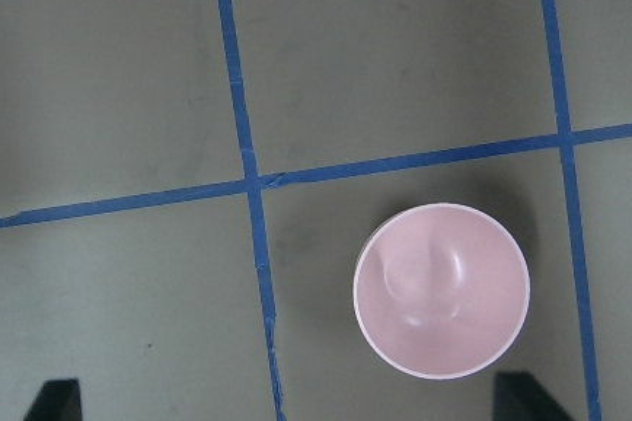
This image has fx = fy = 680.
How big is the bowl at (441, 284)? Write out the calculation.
True span ≈ 11.6 cm
Edges: (354, 290), (529, 290)
Span in the image = 529 - 354 = 175 px
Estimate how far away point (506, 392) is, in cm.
13.9
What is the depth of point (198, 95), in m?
0.499
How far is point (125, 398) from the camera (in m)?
0.511
